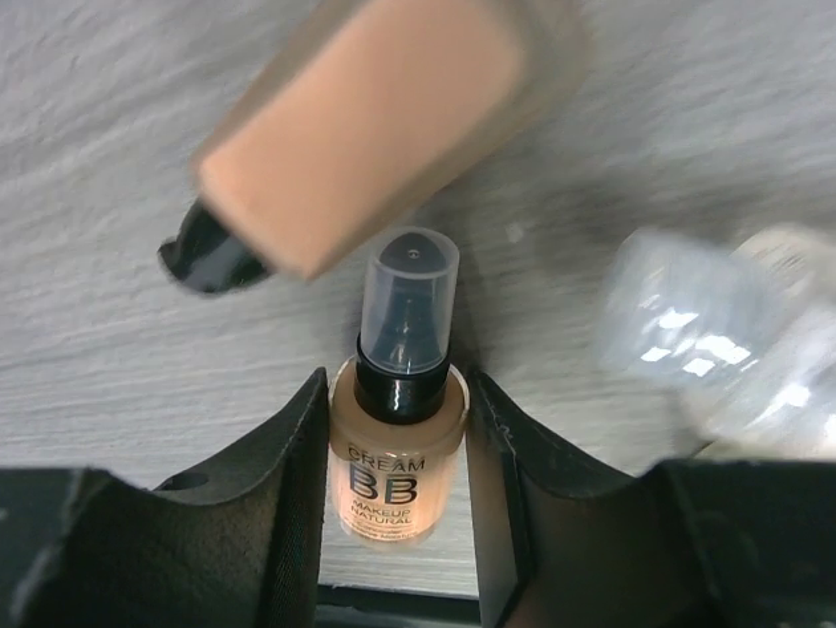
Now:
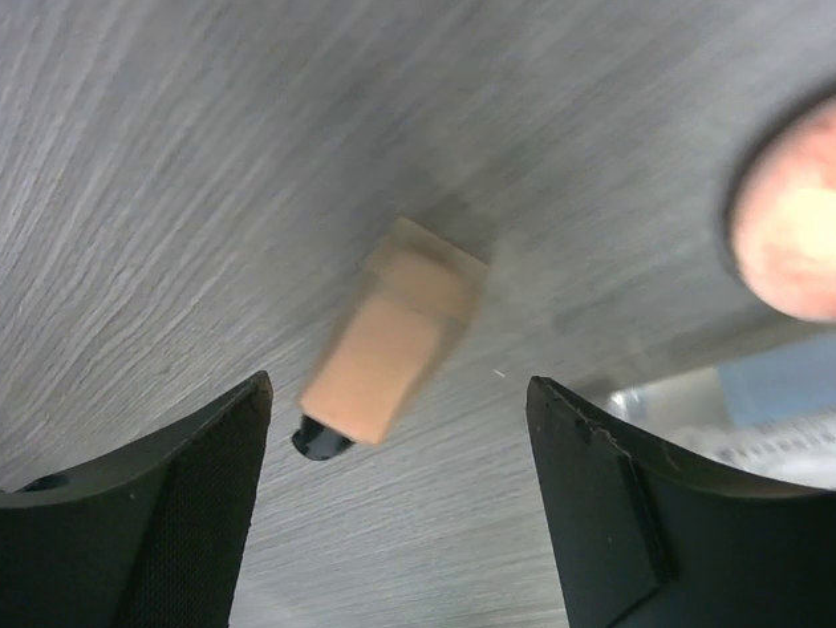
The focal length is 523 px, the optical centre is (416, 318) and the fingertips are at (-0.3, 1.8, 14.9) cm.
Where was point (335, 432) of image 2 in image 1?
[243, 244]
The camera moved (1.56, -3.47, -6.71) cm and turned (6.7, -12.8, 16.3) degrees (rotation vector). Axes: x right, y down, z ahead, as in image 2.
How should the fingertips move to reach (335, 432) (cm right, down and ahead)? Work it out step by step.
Match in image 1: (243, 244)
Lens distortion: small
Without the rotation = (243, 244) rotated by (-6.7, 12.8, -16.3) degrees = (360, 340)
Shift in y = 340 - 432 = -92 px
Pixels from centre = 340 - 318 = 22 px
Depth = (focal length * move down - pixels from centre * move ahead) / shift = (523 * (-3.47) - 22 * (-6.71)) / (-92) = (-1814.81 - (-147.62)) / (-92) = -1667.19 / (-92) = 18.1 cm
Right of the camera = (x - centre x) * depth / focal length = (335 - 416) * 18.1 / 523 = -2.8 cm
Down from the camera = (y - centre y) * depth / focal length = (432 - 318) * 18.1 / 523 = 3.9 cm
Offset = (right, down, depth) - fingertips = (-2.8, 3.9, 18.1) - (-0.3, 1.8, 14.9) = (-2.5, 2.1, 3.2) cm
Between the fingers? no
